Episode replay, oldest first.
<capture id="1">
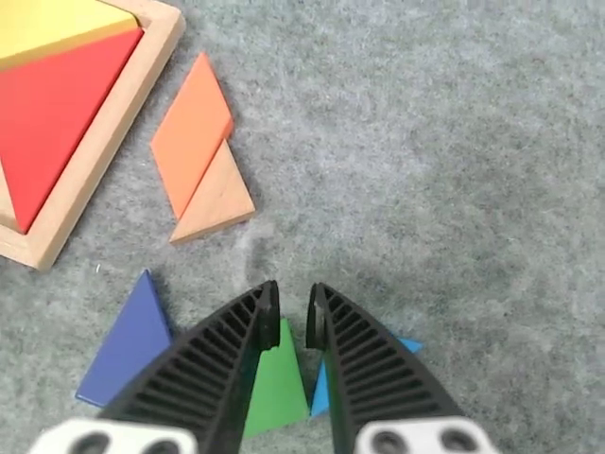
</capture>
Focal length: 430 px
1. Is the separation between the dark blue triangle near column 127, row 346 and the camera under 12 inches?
Yes.
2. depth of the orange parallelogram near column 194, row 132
Approximately 7.2 inches.
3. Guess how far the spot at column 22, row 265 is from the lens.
Approximately 6.7 inches.
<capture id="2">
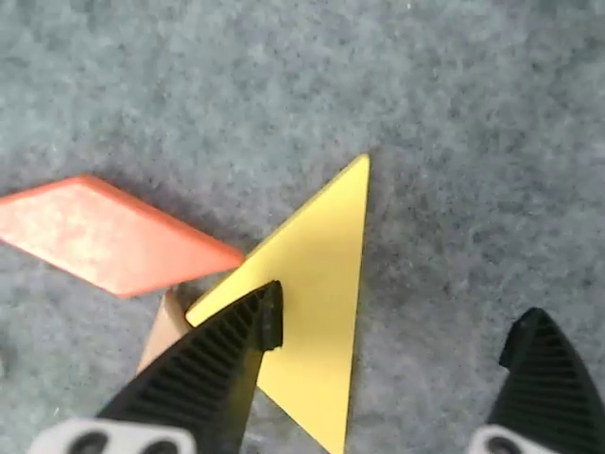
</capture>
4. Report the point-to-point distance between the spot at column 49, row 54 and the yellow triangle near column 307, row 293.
Approximately 3.8 inches.
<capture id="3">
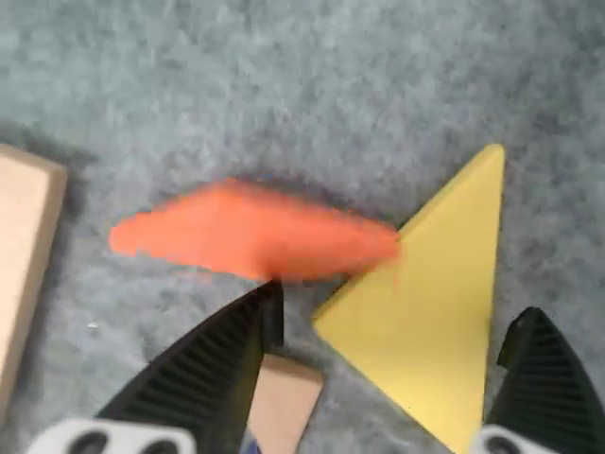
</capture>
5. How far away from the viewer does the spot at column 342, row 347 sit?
Approximately 4.9 inches.
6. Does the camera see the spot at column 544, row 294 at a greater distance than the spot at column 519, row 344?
Yes.
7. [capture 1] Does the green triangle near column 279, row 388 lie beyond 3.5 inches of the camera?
Yes.
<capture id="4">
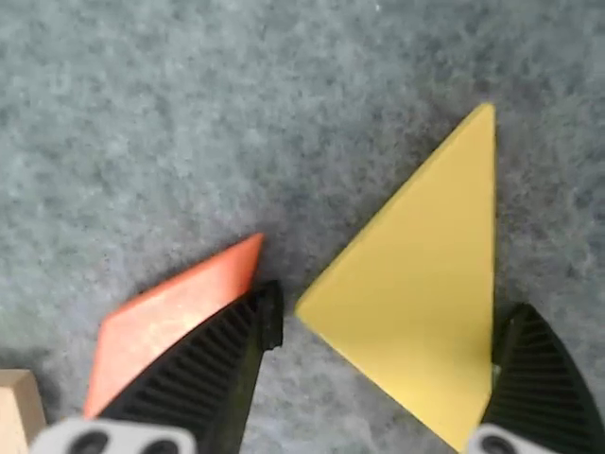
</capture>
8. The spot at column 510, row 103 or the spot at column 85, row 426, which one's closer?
The spot at column 85, row 426.
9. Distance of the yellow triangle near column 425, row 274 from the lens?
Approximately 4.3 inches.
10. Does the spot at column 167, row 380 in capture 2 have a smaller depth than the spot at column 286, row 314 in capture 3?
Yes.
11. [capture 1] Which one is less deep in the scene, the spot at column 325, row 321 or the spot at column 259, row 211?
The spot at column 325, row 321.
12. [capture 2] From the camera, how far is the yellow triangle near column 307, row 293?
Approximately 5.0 inches.
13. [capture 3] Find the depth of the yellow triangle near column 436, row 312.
Approximately 4.8 inches.
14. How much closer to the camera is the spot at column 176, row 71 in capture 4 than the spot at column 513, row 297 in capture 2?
1.0 inches.
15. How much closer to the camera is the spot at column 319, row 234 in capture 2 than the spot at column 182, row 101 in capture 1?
2.5 inches.
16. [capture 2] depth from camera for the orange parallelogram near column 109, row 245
Approximately 4.7 inches.
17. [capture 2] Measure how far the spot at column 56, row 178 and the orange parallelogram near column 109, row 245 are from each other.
Approximately 1.0 inches.
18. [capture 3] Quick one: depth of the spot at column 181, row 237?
Approximately 4.5 inches.
